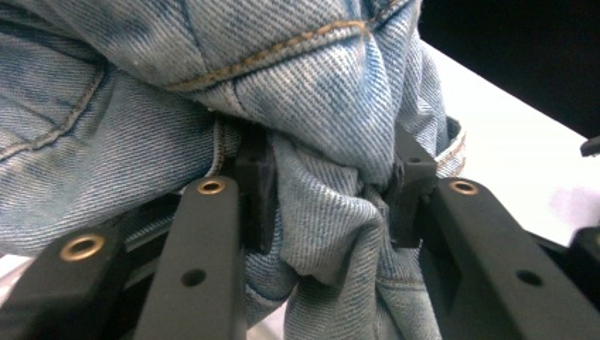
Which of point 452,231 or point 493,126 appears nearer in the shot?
point 452,231

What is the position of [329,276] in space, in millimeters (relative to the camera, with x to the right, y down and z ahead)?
(9, 32, 93)

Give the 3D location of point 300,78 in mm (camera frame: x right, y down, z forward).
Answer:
(0, -21, 70)

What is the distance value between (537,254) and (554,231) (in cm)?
43.7

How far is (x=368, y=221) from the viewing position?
8.2cm

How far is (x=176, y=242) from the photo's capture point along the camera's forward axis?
6.1cm

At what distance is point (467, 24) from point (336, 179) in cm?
64.5

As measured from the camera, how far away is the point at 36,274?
5.4 cm

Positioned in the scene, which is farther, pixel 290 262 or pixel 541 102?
pixel 541 102

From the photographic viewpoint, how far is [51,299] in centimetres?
4.9

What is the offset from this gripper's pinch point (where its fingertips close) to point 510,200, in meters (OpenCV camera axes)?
(0.276, 0.045, 0.300)

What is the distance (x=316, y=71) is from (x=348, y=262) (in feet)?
0.178

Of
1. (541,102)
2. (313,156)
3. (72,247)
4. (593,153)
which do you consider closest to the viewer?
(72,247)

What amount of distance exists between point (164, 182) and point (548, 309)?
0.302 feet

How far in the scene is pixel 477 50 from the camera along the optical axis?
57.4 cm

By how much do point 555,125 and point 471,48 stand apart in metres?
0.200

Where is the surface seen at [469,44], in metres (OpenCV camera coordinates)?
(0.321, -0.239, 0.580)

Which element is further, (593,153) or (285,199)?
(593,153)

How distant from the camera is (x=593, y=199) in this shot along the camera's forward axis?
1.397ft

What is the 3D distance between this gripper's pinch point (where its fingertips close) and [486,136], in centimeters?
45.4

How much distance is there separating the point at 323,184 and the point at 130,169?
2.16 inches

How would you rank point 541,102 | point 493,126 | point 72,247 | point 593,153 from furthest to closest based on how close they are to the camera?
point 541,102
point 493,126
point 593,153
point 72,247

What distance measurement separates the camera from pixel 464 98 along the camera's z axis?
50.3 centimetres

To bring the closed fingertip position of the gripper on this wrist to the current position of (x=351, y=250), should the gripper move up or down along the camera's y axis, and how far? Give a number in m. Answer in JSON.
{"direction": "down", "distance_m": 0.028}

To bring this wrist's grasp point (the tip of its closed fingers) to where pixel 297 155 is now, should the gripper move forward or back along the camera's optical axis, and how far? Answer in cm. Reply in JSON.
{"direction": "back", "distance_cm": 2.3}

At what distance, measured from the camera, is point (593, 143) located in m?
0.353

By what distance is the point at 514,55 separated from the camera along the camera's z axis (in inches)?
21.47
